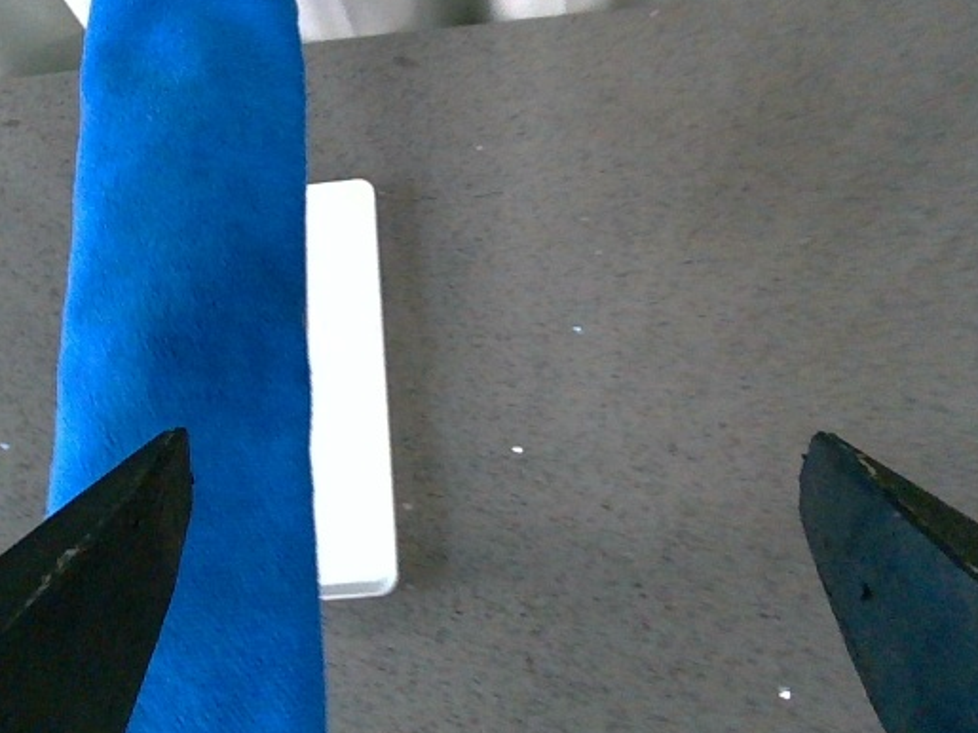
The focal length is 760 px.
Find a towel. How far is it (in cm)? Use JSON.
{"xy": [183, 310], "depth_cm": 28.8}
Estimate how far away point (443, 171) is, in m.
0.498
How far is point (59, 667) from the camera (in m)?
0.071
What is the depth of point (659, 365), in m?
0.432
